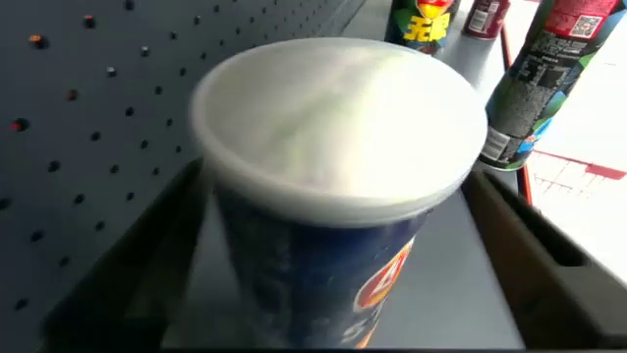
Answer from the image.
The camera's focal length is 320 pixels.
6.5 centimetres: is pixel <16, 189> farther than that from the camera? Answer yes or no. -> Yes.
From the camera's point of view, is pixel <470, 307> more than 60 centimetres away? Answer yes or no. -> No.
Hey, which is nearer the camera, pixel <93, 201> or pixel <16, 298>? -> Pixel <16, 298>.
Estimate depth: pixel <36, 122>. -> 14.9 centimetres.
I'd like the distance from the camera to pixel <28, 149>. -> 14.8 centimetres.
